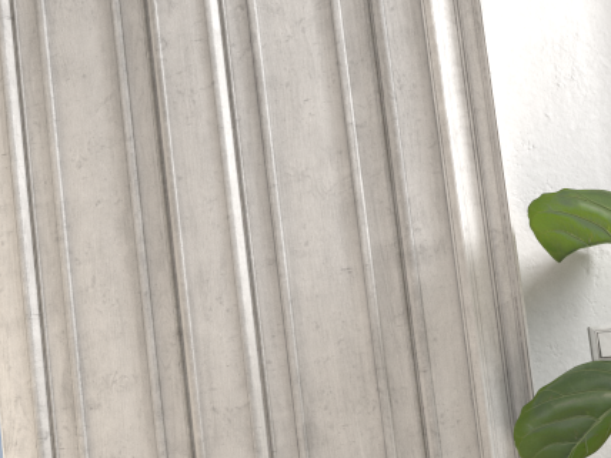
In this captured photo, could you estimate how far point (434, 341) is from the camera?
2.61 m

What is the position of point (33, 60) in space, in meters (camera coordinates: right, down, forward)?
(-0.63, -0.39, 2.91)

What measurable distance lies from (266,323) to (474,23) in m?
0.75

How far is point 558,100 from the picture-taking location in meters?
2.74

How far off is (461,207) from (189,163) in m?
0.59

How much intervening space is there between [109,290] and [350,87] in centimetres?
68

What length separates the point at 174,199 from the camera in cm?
276

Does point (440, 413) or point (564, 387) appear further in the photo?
point (440, 413)

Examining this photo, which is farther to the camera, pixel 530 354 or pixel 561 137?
pixel 561 137

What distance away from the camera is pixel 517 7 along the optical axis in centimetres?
276

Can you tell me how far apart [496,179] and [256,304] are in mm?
556

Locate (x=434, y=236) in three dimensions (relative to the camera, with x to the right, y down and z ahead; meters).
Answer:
(0.26, 0.02, 2.65)

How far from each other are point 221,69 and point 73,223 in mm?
475

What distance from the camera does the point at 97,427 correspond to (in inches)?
108

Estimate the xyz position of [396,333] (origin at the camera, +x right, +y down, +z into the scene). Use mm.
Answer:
(186, 217, 2649)

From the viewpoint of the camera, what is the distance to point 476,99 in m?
2.67

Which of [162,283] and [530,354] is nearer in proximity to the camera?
[530,354]

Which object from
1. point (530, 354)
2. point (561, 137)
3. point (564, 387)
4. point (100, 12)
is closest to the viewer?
point (564, 387)

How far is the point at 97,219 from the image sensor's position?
282 centimetres

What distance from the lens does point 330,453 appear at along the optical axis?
2.64 meters

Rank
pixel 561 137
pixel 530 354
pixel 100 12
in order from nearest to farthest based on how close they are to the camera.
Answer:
pixel 530 354, pixel 561 137, pixel 100 12

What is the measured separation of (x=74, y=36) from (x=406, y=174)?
0.83 m

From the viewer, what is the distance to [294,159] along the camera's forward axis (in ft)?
9.03
